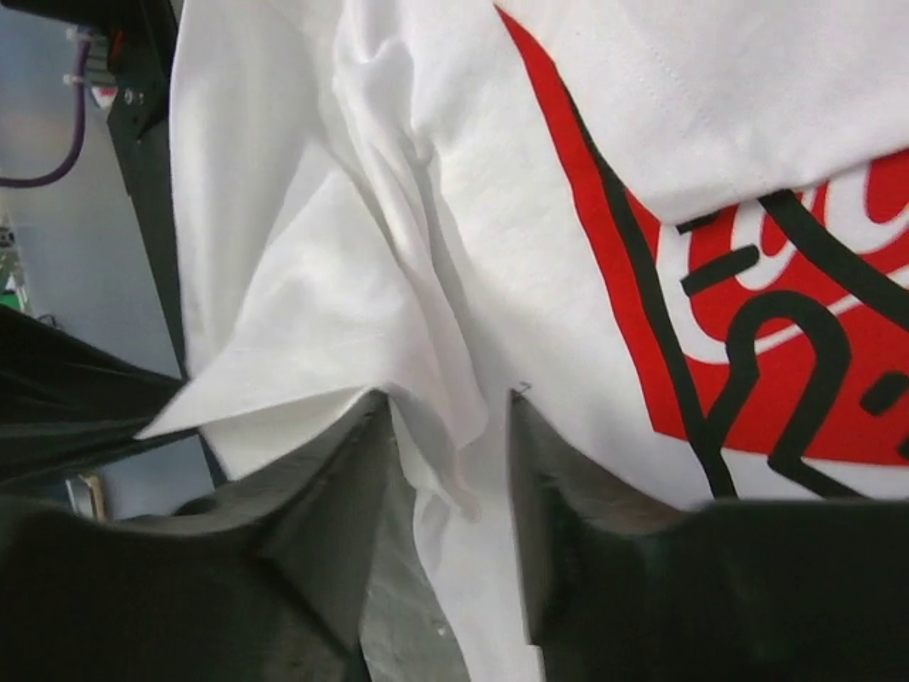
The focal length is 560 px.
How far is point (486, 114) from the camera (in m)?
0.199
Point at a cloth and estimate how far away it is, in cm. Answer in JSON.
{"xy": [408, 220], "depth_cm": 22.2}
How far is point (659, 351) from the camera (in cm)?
17.0
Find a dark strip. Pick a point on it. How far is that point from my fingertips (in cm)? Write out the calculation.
Where the fingertips would meet: at (446, 408), depth ≈ 14.9 cm
Dark strip: at (736, 262), depth ≈ 15.2 cm
Ahead = object depth - fingertip depth = 15.2 - 14.9 = 0.3 cm
Right of the fingertips ≈ 8.0 cm
Down from the fingertips ≈ -4.0 cm
Straight-line distance = sqrt(ahead^2 + right^2 + down^2) = sqrt(0.3^2 + 8.0^2 + (-4.0)^2) = 8.9 cm
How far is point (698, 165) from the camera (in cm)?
14.5
